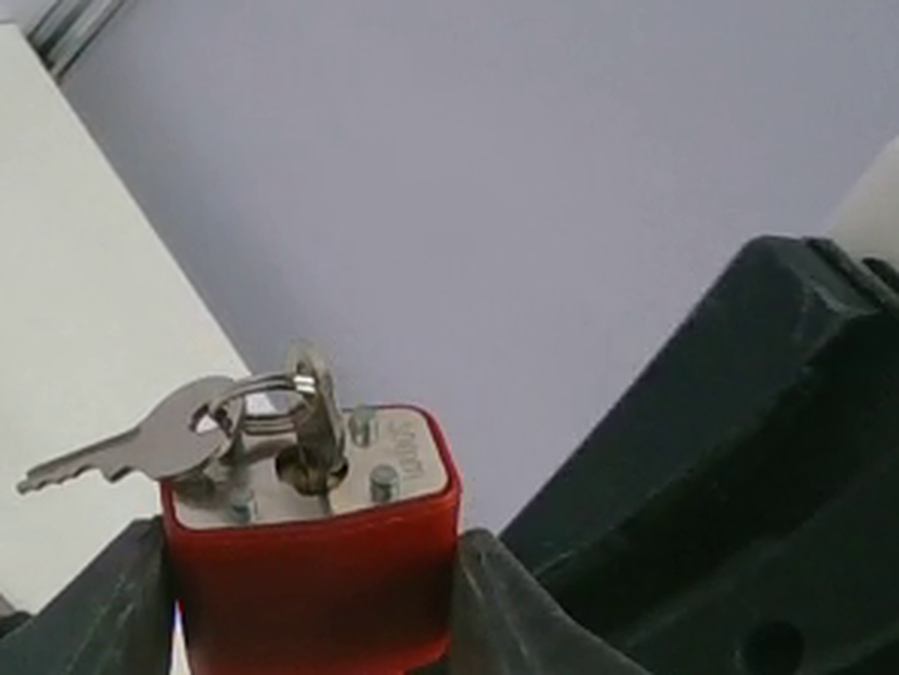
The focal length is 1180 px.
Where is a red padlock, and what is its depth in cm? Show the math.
Location: (313, 588)
Opposite edges: (176, 579), (459, 527)
Apparent size = sqrt((459 - 176)**2 + (579 - 527)**2) = 288 px
Physical size ~ 3.2 cm
Depth = focal length * physical size / apparent size = 1180 * 3.2 / 288 = 13.1 cm
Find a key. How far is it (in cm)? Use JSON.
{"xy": [164, 446], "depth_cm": 13.5}
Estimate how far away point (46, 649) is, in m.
0.100
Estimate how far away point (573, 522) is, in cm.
18.2
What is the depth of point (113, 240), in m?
0.783
